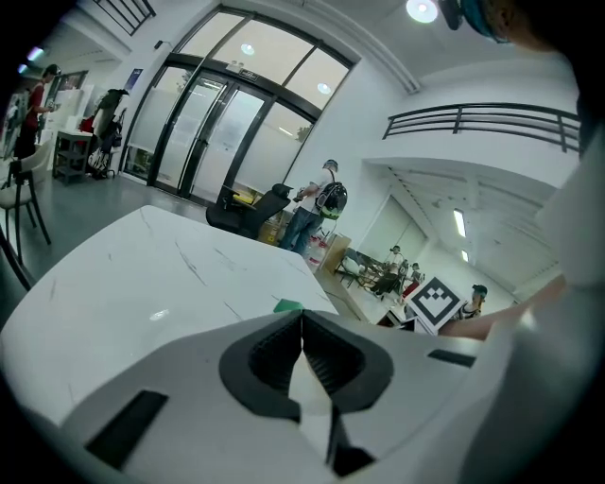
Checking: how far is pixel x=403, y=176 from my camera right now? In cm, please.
271.0 centimeters
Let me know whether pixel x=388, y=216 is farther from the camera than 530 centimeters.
No
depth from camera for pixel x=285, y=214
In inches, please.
87.9 inches
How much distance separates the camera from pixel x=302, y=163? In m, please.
2.471 meters
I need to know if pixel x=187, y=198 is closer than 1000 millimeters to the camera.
No
